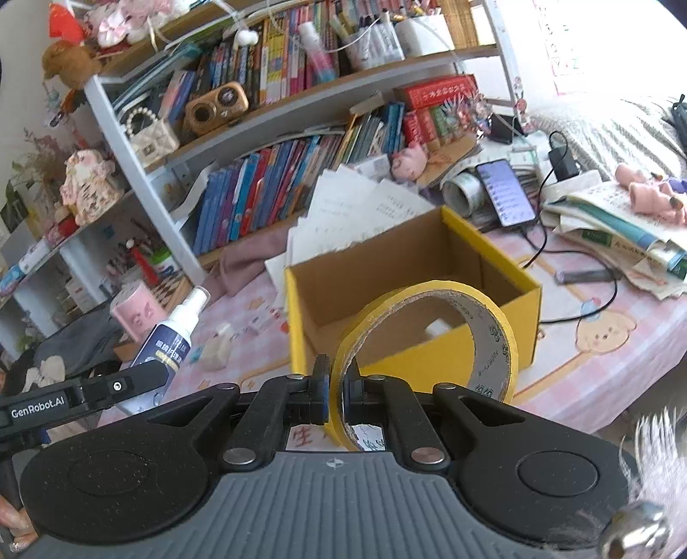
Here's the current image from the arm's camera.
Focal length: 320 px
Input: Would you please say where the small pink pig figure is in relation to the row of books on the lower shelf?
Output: Next to the books, at their right end
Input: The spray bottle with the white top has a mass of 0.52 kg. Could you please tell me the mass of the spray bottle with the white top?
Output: The spray bottle has a mass of 0.52 kg.
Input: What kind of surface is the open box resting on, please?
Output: A table with a pink patterned cover
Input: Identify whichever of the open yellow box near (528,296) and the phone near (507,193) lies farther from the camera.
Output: The phone
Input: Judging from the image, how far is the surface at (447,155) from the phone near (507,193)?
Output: 21.4 centimetres
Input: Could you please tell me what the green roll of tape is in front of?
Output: The roll of tape is actually yellow, and it is in front of an open box.
